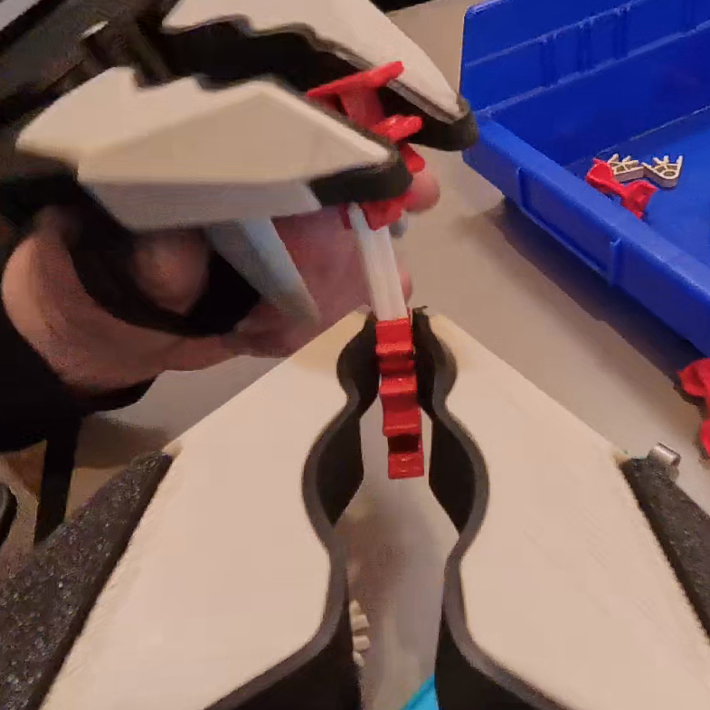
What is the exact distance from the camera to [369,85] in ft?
0.359

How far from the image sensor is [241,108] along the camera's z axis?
116 mm

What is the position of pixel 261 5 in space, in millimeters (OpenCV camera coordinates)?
(-17, -67, 146)

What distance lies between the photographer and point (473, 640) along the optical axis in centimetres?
6.9

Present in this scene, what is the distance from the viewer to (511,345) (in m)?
0.335

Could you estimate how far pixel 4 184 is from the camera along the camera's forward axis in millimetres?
152

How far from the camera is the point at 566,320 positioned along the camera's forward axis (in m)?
0.340

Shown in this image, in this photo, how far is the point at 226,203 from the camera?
124mm

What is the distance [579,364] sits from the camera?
317mm

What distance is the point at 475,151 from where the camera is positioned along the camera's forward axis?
39.3cm
